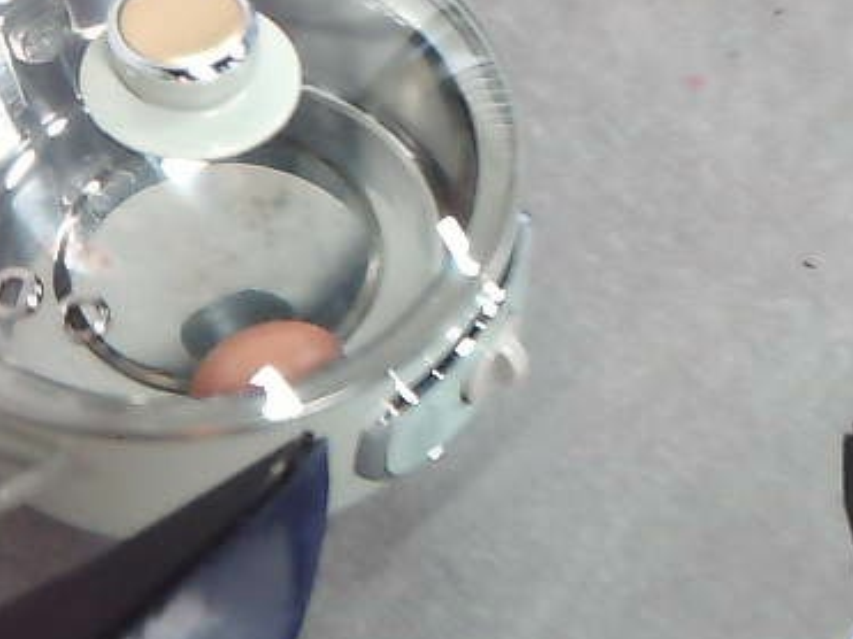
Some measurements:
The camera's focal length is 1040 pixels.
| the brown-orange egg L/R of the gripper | Left |
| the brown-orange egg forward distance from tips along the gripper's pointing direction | 24 cm |
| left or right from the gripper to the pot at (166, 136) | Left |
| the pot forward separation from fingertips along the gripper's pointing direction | 22 cm |
